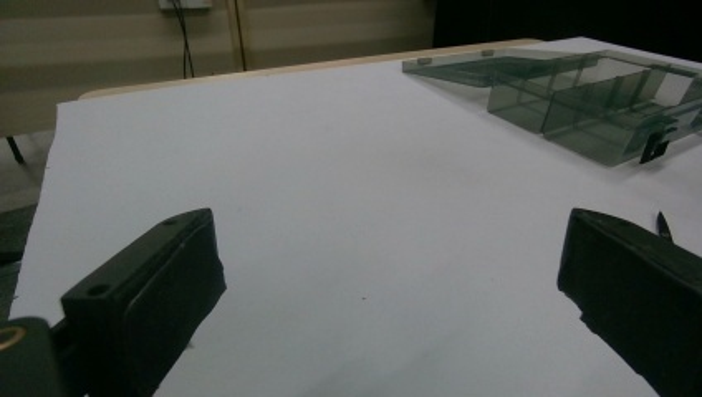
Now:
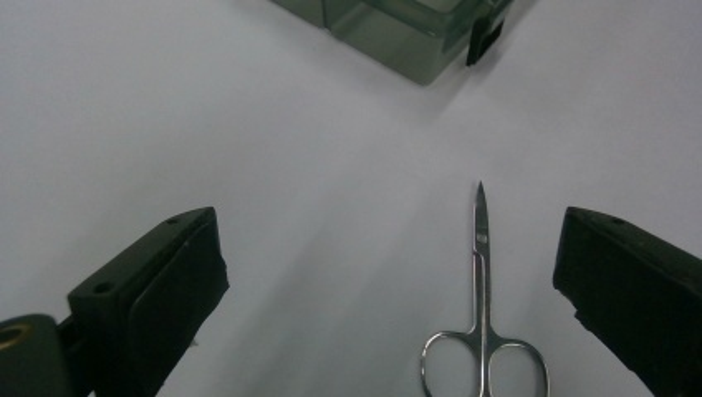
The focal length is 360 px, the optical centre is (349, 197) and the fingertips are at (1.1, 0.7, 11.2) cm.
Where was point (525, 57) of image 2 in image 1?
[686, 169]
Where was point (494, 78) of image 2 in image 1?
[662, 174]
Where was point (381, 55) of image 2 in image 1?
[581, 149]
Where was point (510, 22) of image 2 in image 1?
[674, 151]
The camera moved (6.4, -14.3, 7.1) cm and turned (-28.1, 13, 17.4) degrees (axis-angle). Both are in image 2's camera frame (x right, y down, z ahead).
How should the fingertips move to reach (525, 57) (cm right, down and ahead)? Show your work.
Match in image 1: (686, 169)
Lens distortion: small
Without the rotation = (686, 169) rotated by (28.1, -13, -17.4) degrees = (564, -109)
Parallax in y = -109 - 57 = -166 px
Pixels from centre = -109 - 197 = -306 px
Depth = (focal length * move down - pixels from centre * move ahead) / parallax = (360 * (-14.3) - (-306) * 7.1) / (-166) = (-5148 - (-2172.6)) / (-166) = -2975.4 / (-166) = 17.9 cm
Right of the camera = (x - centre x) * depth / focal length = (525 - 349) * 17.9 / 360 = 8.8 cm
Down from the camera = (y - centre y) * depth / focal length = (57 - 197) * 17.9 / 360 = -7.0 cm
Offset = (right, down, depth) - fingertips = (8.8, -7.0, 17.9) - (1.1, 0.7, 11.2) = (7.7, -7.7, 6.7) cm
If I closed now, would that point be between the fingertips? no
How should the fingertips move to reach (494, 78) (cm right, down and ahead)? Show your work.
Match in image 1: (662, 174)
Lens distortion: small
Without the rotation = (662, 174) rotated by (28.1, -13, -17.4) degrees = (542, -97)
Parallax in y = -97 - 78 = -175 px
Pixels from centre = -97 - 197 = -294 px
Depth = (focal length * move down - pixels from centre * move ahead) / parallax = (360 * (-14.3) - (-294) * 7.1) / (-175) = (-5148 - (-2087.4)) / (-175) = -3060.6 / (-175) = 17.5 cm
Right of the camera = (x - centre x) * depth / focal length = (494 - 349) * 17.5 / 360 = 7.0 cm
Down from the camera = (y - centre y) * depth / focal length = (78 - 197) * 17.5 / 360 = -5.8 cm
Offset = (right, down, depth) - fingertips = (7.0, -5.8, 17.5) - (1.1, 0.7, 11.2) = (5.9, -6.5, 6.3) cm
If I closed now, would that point be between the fingertips? no
